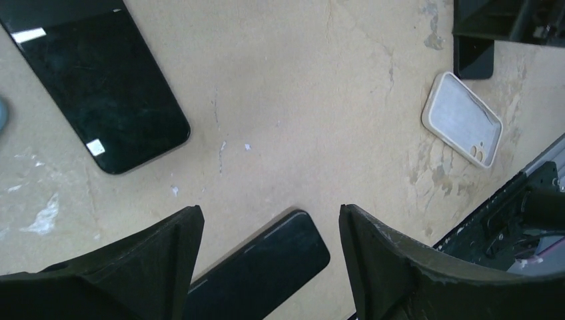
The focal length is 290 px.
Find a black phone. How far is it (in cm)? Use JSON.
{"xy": [77, 38], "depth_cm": 19.1}
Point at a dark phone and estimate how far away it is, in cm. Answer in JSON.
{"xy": [256, 279], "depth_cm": 26.5}
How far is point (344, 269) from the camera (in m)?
0.318
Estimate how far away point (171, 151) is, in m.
0.230
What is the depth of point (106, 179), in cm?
21.1
